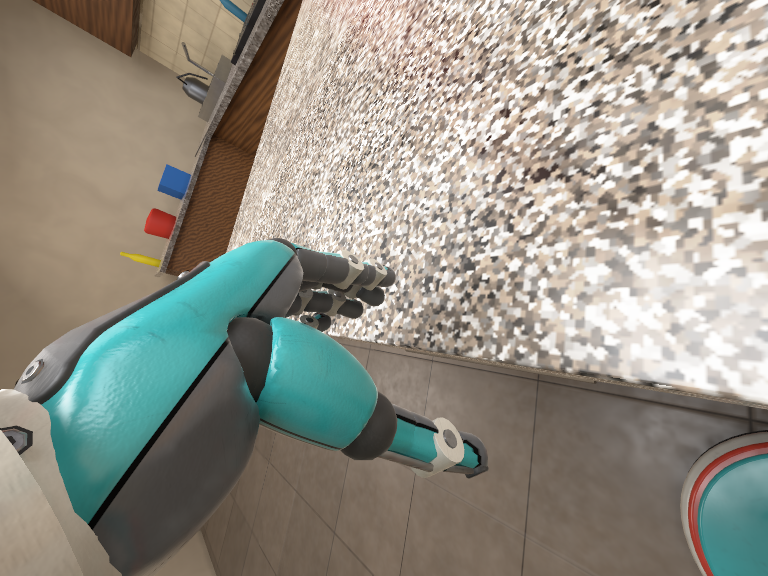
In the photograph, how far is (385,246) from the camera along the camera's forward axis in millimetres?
232

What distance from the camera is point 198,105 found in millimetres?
3528

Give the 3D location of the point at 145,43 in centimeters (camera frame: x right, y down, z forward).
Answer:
(-218.6, -224.1, 286.6)

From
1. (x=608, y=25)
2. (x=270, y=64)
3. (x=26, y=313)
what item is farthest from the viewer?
(x=26, y=313)

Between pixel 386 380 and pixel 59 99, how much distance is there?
3858 millimetres

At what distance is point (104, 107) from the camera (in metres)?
3.013

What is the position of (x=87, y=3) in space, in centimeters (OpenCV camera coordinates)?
(-227.0, -217.8, 239.4)

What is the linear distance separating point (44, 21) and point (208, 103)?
156.9 centimetres

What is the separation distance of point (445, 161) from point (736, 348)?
167 millimetres

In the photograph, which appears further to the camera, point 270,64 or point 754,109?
point 270,64

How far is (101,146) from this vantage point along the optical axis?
2.989 meters

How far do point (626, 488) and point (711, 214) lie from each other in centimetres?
100.6

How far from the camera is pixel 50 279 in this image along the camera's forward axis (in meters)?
2.741

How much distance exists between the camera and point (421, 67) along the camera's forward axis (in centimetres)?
26.4

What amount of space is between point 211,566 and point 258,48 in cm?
368.2

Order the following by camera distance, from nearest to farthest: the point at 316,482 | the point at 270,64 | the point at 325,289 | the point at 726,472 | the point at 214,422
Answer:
the point at 214,422 → the point at 325,289 → the point at 726,472 → the point at 316,482 → the point at 270,64

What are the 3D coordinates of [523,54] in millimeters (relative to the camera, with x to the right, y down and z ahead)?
(81, -135, 181)

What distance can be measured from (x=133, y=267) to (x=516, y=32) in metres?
3.889

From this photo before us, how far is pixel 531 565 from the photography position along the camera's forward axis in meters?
0.895

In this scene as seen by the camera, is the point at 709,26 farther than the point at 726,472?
No

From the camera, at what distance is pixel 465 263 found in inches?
6.75

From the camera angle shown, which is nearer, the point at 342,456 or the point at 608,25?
the point at 608,25

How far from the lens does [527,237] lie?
0.485 ft
